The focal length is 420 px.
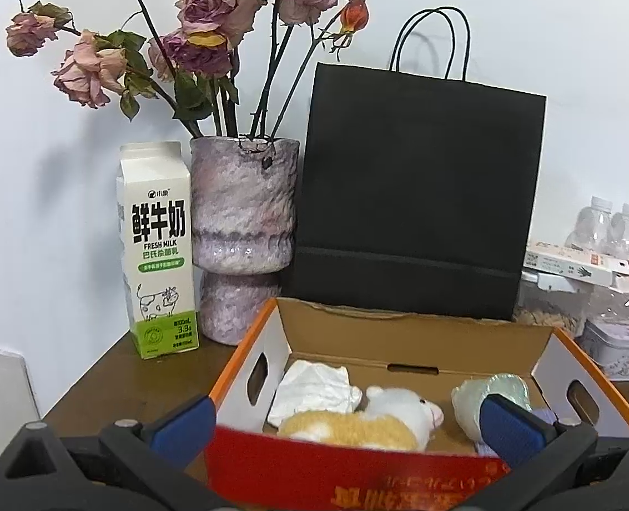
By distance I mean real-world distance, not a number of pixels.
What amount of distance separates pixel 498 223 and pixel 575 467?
37.8 cm

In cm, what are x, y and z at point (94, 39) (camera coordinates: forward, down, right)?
(30.0, -19.9, -20.2)

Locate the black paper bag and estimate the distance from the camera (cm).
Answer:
(417, 193), 42.0 cm

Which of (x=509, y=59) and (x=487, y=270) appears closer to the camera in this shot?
(x=487, y=270)

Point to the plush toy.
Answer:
(378, 417)

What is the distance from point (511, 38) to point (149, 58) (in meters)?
0.463

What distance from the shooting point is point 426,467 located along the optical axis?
0.217m

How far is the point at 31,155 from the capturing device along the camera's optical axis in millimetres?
559

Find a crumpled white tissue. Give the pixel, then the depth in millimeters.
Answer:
[315,390], 372 millimeters

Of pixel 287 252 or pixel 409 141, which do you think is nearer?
pixel 409 141

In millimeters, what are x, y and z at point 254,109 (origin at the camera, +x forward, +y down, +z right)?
(521, -193, -81)

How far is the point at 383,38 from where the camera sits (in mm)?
482

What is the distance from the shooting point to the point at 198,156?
1.394 ft

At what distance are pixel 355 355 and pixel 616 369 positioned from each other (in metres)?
0.341

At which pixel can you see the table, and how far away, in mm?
(90, 392), 356 mm

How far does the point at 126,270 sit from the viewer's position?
41.1 centimetres

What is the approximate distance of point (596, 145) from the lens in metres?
0.480

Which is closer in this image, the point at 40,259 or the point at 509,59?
the point at 509,59

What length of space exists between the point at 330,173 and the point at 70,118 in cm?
43.5

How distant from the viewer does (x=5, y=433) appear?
71.3cm

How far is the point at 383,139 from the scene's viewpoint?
1.355ft
